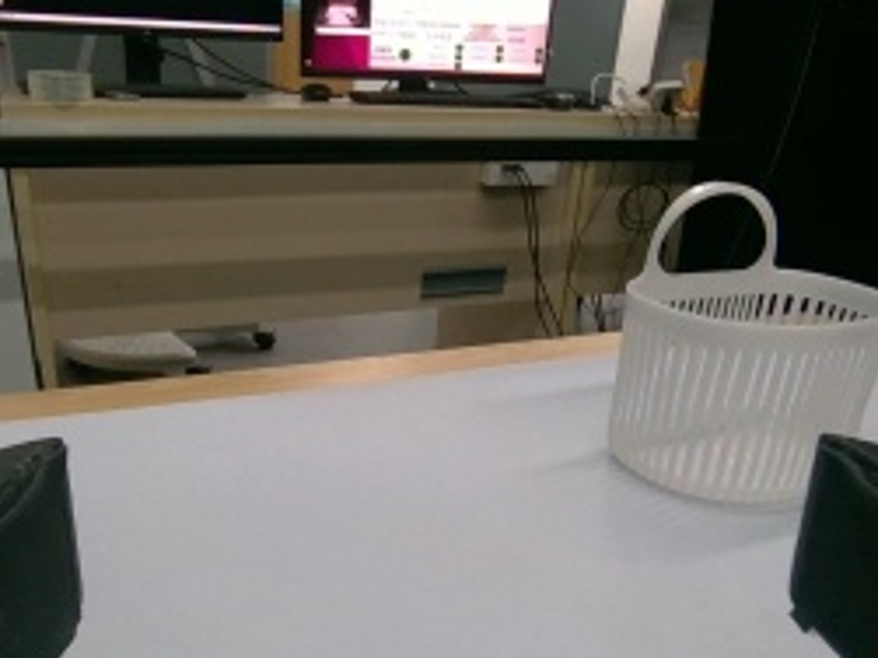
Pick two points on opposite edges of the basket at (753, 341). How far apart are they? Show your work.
Real size ≈ 12.5 cm
Edge pixels: (626, 299), (863, 411)
Size in pixels = √((863 - 626)² + (411 - 299)²) = 262 px
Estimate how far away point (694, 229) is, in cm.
152.2
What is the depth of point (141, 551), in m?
0.324
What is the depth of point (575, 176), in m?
1.665
